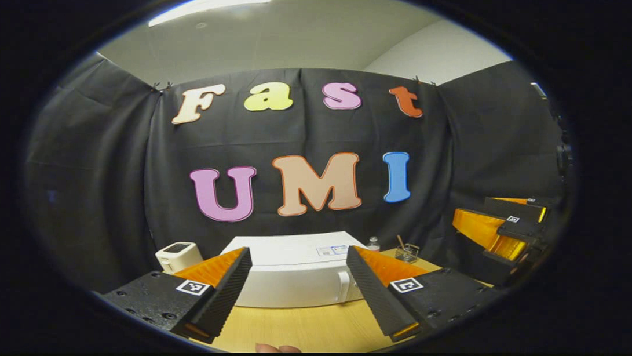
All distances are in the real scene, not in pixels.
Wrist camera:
the spot at pixel (361,238) / the spot at pixel (257,313) distance: 0.499m
distance camera to the spot at pixel (314,73): 0.675m
the spot at pixel (277,210) camera distance: 0.657m
